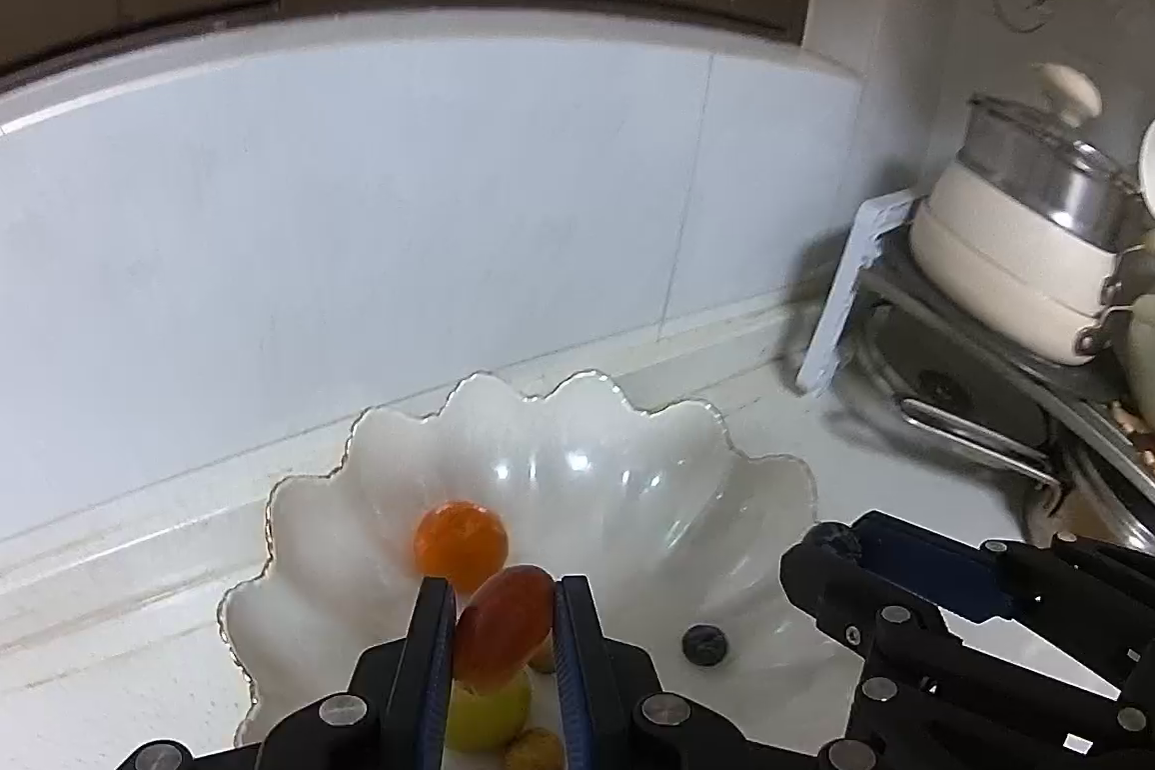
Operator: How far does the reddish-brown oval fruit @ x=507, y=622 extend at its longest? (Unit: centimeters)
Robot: 2.8 cm
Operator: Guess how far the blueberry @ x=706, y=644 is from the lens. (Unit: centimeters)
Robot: 27.1 cm
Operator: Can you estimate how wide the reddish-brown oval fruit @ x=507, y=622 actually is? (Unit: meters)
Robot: 0.016 m
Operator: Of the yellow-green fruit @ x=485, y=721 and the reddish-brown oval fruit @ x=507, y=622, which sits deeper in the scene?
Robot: The yellow-green fruit
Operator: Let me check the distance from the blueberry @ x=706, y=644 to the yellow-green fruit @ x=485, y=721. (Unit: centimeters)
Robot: 11.6 cm
